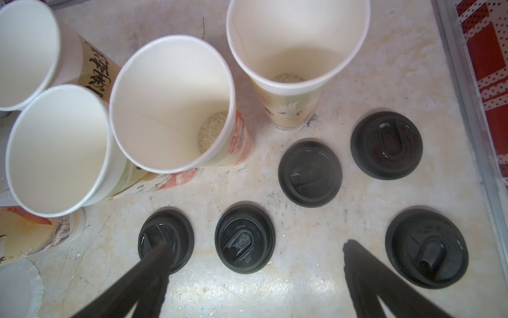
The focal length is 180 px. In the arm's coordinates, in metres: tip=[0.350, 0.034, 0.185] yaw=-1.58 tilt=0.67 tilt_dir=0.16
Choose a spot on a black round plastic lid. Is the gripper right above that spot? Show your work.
Black round plastic lid: pixel (244, 232)
Where the gripper would land: (272, 216)
Error right in the image ~ -0.039 m
Error up in the image ~ -0.019 m
Image right, in the arm's axes = (cos(yaw), sin(yaw)) = (cos(-1.58), sin(-1.58)) = (-0.009, -1.000)
Image up, in the arm's axes = (-sin(yaw), cos(yaw)) = (1.000, -0.009)
Move = error right * image right + error up * image up = -0.039 * (-0.009, -1.000) + (-0.019) * (1.000, -0.009) = (-0.019, 0.039) m
New position = tip + move = (0.350, 0.034) + (-0.019, 0.039) = (0.331, 0.073) m
Distance to move = sqrt((-0.019)**2 + 0.039**2) = 0.043 m
Lined up (within 0.02 m)? 0.043 >= 0.02, so no
